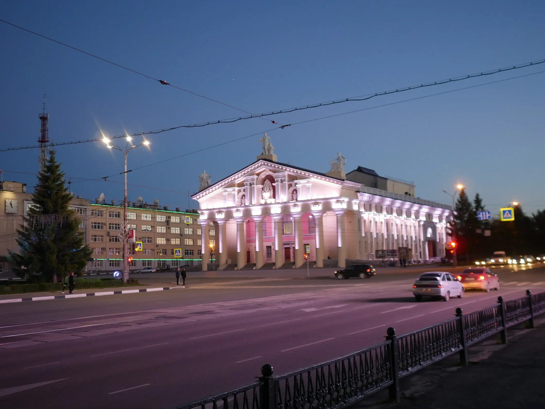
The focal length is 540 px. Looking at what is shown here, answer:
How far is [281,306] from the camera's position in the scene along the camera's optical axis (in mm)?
25066

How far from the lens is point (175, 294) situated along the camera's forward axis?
37.8m

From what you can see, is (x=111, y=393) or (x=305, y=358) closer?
(x=111, y=393)

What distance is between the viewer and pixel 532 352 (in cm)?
1145

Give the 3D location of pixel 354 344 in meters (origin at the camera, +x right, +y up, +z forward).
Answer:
(1.88, -3.22, 12.53)

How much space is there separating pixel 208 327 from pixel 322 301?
10.9m

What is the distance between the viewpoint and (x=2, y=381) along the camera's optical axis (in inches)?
386

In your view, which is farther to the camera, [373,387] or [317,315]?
[317,315]

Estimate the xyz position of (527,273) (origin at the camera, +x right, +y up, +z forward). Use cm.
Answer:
(2361, -644, 5047)

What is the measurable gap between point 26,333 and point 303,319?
8.96m

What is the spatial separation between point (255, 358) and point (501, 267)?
69648mm

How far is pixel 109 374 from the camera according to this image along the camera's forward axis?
10219 mm

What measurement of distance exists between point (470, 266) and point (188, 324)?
63516 millimetres

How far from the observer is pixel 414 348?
8542mm

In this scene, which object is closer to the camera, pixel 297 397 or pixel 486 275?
pixel 297 397

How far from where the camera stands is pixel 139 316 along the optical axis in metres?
21.8

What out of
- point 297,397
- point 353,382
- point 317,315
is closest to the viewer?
point 297,397

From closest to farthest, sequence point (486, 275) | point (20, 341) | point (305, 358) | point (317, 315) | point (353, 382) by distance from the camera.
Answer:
point (353, 382) → point (305, 358) → point (20, 341) → point (317, 315) → point (486, 275)

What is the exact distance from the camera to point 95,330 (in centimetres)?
1759

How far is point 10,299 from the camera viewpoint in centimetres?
3253

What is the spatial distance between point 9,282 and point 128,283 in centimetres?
1437

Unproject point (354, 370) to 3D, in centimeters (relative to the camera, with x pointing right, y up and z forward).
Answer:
(105, -214, 702)

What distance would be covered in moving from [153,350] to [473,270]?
2395cm
